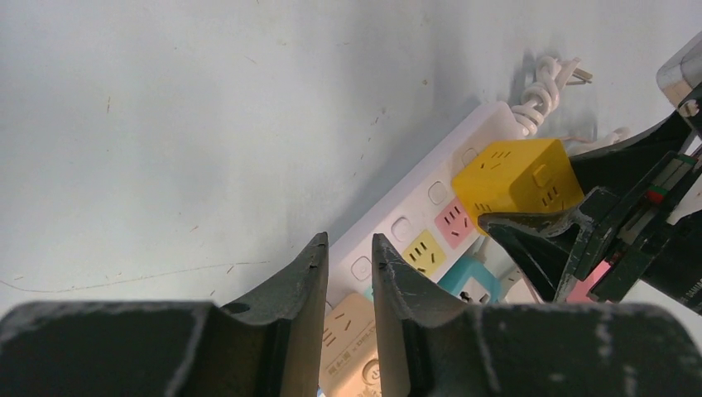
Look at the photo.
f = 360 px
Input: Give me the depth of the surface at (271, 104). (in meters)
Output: Looks like 0.248 m.
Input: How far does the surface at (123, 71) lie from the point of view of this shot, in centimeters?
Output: The camera is 21.1 cm from the surface at (123, 71).
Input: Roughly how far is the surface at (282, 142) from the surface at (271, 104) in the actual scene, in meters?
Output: About 0.027 m apart.
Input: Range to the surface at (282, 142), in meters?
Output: The surface at (282, 142) sits about 0.255 m away.
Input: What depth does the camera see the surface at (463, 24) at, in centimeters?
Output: The camera is 31.0 cm from the surface at (463, 24).
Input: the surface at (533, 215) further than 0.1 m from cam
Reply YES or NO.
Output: YES
